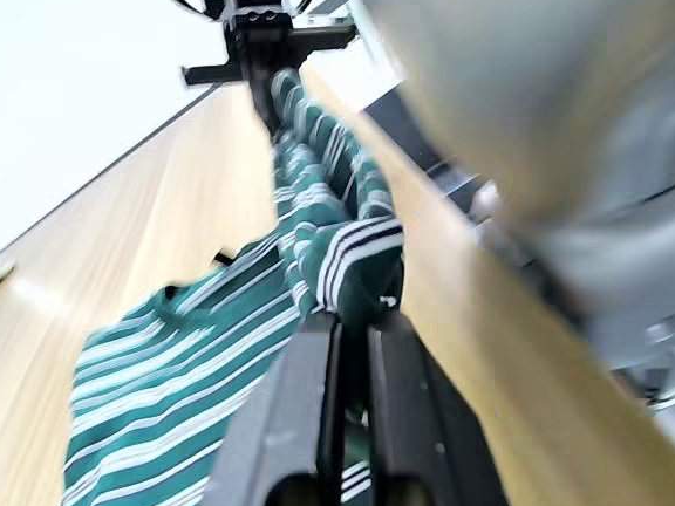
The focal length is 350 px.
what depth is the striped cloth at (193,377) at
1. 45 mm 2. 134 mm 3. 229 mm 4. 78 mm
3
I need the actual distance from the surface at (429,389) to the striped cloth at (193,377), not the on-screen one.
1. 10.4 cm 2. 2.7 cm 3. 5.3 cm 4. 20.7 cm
4
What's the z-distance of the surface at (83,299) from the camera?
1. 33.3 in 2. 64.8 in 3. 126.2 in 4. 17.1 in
4
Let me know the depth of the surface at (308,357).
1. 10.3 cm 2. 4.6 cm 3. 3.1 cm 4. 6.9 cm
4
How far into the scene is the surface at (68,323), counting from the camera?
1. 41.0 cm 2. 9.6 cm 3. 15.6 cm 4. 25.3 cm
1
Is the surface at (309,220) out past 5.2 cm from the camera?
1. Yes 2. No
1
